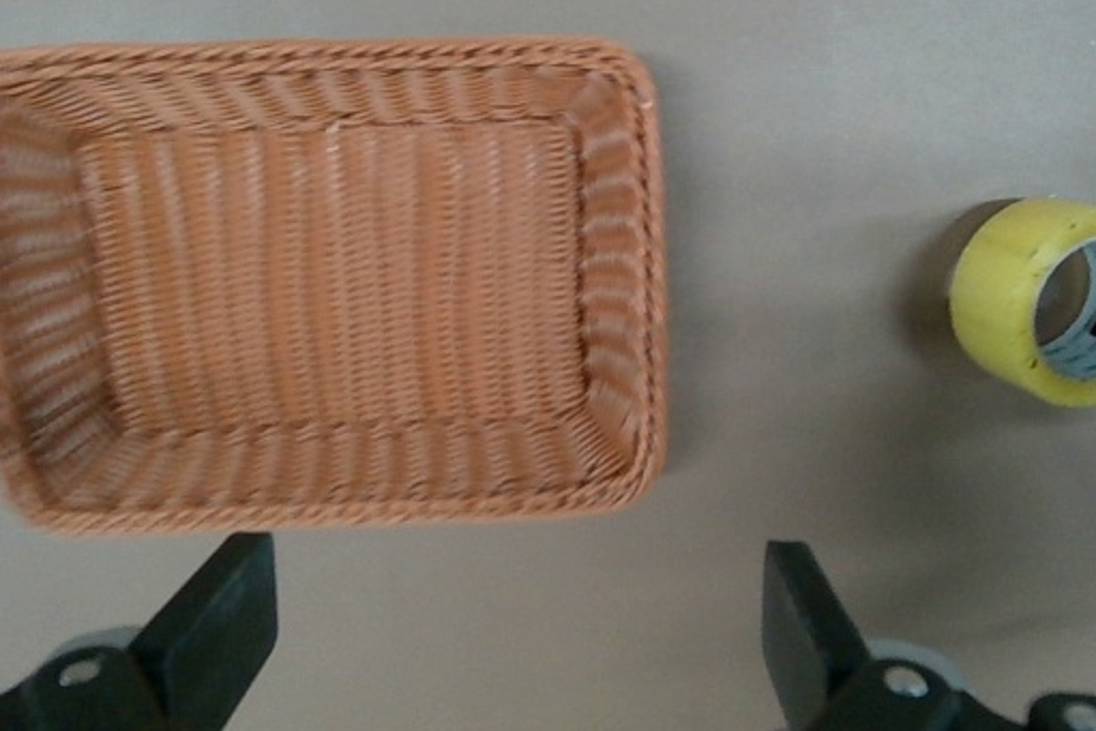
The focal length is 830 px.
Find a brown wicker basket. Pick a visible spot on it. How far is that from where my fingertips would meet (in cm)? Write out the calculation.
Where the fingertips would meet: pixel (520, 585), depth ≈ 16.4 cm
Brown wicker basket: pixel (292, 281), depth ≈ 47.1 cm
Forward = object depth - fingertip depth = 47.1 - 16.4 = 30.7 cm
Right of the fingertips ≈ -14.9 cm
Down from the fingertips ≈ -5.6 cm
Total distance = √(forward² + right² + down²) = √(30.7² + (-14.9)² + (-5.6)²) = 34.6 cm
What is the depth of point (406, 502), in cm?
43.9
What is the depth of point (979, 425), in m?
0.513
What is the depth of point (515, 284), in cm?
47.8
